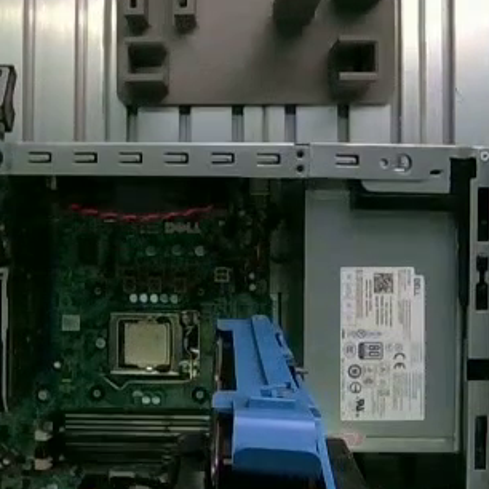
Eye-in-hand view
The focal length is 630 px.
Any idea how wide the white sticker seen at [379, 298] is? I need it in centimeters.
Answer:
Just about 4.2 cm.
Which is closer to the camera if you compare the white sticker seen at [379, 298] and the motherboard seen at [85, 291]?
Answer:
The white sticker is in front.
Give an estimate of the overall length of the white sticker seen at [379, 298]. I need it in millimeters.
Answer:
77 mm end to end.
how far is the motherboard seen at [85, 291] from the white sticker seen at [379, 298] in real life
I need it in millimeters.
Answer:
My estimate is 228 mm.
